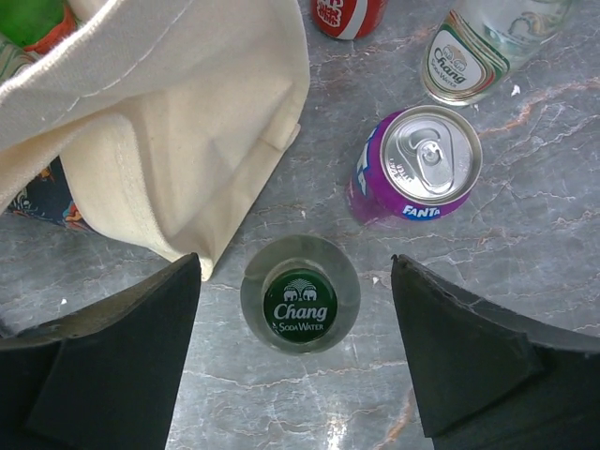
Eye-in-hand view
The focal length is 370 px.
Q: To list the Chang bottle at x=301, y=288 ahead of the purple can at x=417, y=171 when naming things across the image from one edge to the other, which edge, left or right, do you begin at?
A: Left
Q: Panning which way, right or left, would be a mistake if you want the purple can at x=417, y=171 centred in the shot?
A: Left
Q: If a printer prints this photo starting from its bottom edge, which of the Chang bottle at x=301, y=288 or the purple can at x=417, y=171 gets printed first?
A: The Chang bottle
